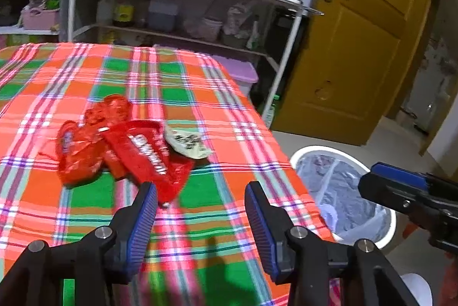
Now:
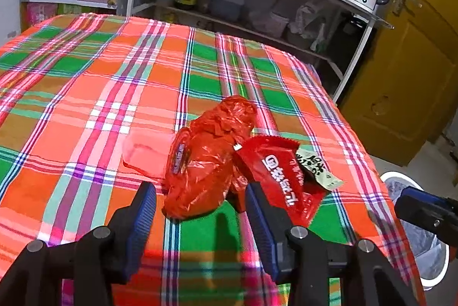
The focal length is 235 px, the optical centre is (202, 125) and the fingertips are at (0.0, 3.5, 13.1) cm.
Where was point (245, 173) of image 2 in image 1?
[111, 148]
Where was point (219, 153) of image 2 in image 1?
[91, 135]
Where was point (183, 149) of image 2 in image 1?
[70, 136]
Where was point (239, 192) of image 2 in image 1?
[110, 162]
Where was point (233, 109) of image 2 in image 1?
[109, 105]
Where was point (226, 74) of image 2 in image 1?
[132, 80]
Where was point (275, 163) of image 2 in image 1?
[144, 140]
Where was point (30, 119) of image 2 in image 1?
out of view
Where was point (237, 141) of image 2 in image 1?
[107, 126]
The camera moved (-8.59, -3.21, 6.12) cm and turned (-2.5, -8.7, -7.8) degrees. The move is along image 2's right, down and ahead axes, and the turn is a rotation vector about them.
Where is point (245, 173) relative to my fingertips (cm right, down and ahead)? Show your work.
Match in image 1: (111, 148)
Lens distortion: too large to triangulate
Estimated depth ≈ 16.3 cm
Right of the camera = (x - centre x) * depth / focal length = (245 - 202) * 16.3 / 235 = 3.0 cm
Down from the camera = (y - centre y) * depth / focal length = (173 - 125) * 16.3 / 235 = 3.3 cm
From the fingertips = (right, down, depth) - fingertips = (3.0, 3.3, 16.3) - (0.0, 3.5, 13.1) = (3.0, -0.2, 3.2) cm
Between the fingers? no
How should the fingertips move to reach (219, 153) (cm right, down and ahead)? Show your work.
Match in image 1: (91, 135)
Lens distortion: too large to triangulate
Estimated depth ≈ 16.2 cm
Right of the camera = (x - centre x) * depth / focal length = (219 - 202) * 16.2 / 235 = 1.2 cm
Down from the camera = (y - centre y) * depth / focal length = (153 - 125) * 16.2 / 235 = 1.9 cm
From the fingertips = (right, down, depth) - fingertips = (1.2, 1.9, 16.2) - (0.0, 3.5, 13.1) = (1.2, -1.6, 3.1) cm
Between the fingers? no
